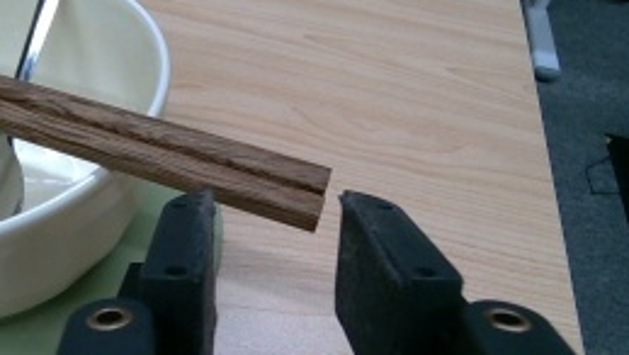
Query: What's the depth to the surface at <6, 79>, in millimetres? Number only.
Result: 105
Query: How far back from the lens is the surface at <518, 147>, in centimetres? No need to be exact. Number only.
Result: 26
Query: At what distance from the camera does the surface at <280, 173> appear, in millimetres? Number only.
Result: 96
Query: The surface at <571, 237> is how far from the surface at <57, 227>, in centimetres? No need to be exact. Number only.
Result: 120
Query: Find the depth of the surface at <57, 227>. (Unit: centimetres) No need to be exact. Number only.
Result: 10
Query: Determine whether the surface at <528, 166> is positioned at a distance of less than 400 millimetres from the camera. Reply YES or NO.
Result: YES
